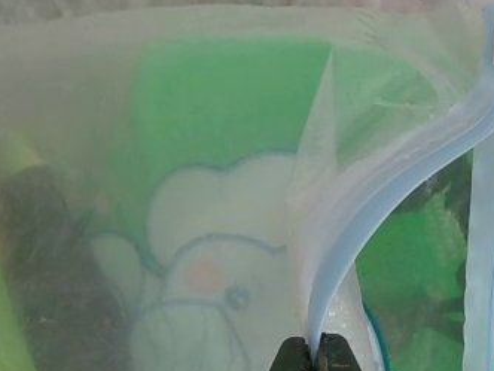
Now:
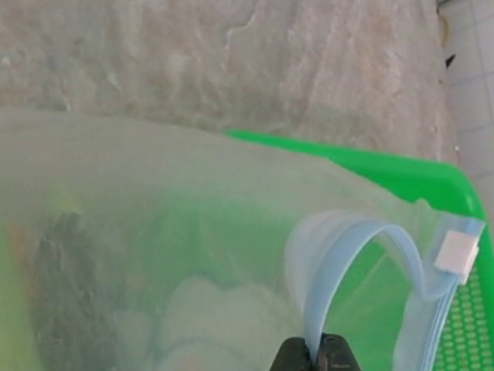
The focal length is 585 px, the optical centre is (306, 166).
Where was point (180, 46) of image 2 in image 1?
out of view
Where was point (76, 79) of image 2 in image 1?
[25, 19]
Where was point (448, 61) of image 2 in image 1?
out of view
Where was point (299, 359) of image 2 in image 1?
on the gripper
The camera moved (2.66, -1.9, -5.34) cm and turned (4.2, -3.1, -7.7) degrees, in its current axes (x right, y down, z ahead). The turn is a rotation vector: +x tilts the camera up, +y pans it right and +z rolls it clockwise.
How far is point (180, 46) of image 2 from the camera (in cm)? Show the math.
Match in image 1: out of view, so can't triangulate
Depth ~ 47.4 cm
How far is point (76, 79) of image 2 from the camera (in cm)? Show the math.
Match in image 1: (25, 19)
Lens distortion: small
Without the rotation = (25, 19) rotated by (-4.2, 3.1, 7.7) degrees = (86, 34)
Parallax in y = 34 - 79 = -45 px
Pixels from centre = 34 - 166 = -132 px
Depth = (focal length * move down - pixels from centre * move ahead) / parallax = (585 * (-1.9) - (-132) * (-5.34)) / (-45) = (-1111.5 - 704.88) / (-45) = -1816.38 / (-45) = 40.4 cm
